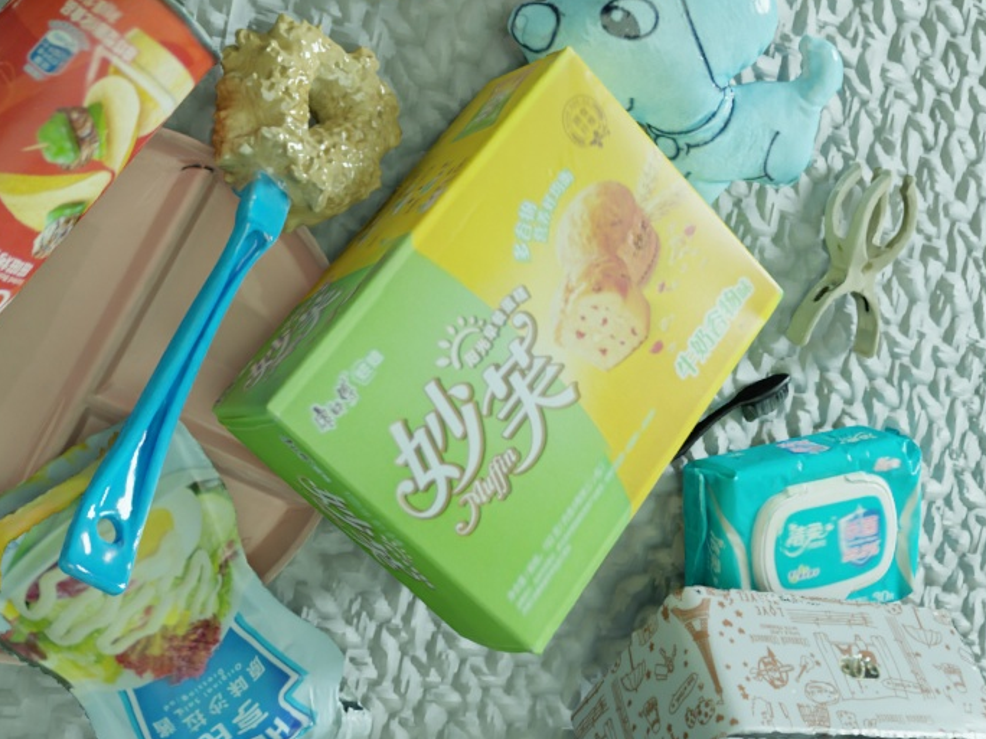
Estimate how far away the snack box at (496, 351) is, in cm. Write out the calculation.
Edges: (676, 167), (358, 546)
Physical size across the line of sight ~ 21.3 cm
Size in pixels = sqrt((676 - 358)**2 + (546 - 167)**2) = 495 px
Focal length ~ 1320 px
Distance = focal length * physical size / size in pixels = 1320 * 21.3 / 495 = 56.8 cm
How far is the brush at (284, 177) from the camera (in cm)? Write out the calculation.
Edges: (310, 23), (120, 594)
Physical size across the line of sight ~ 23.0 cm
Size in pixels = sqrt((310 - 120)**2 + (594 - 23)**2) = 602 px
Distance = focal length * physical size / size in pixels = 1320 * 23.0 / 602 = 50.4 cm
